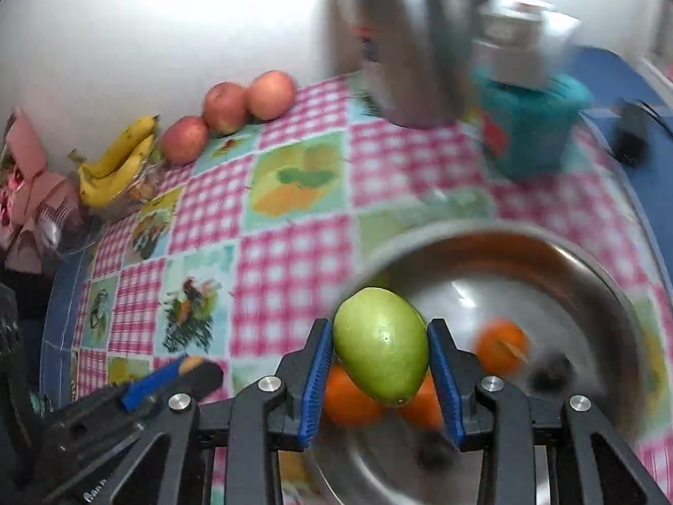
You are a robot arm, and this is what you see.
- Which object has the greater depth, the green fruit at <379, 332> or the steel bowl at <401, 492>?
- the steel bowl
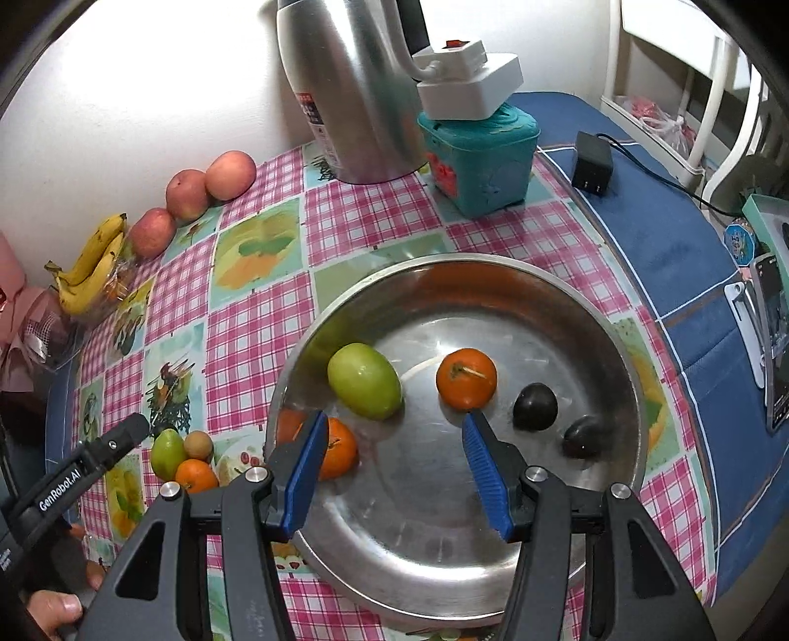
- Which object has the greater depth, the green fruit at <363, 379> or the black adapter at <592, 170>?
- the black adapter
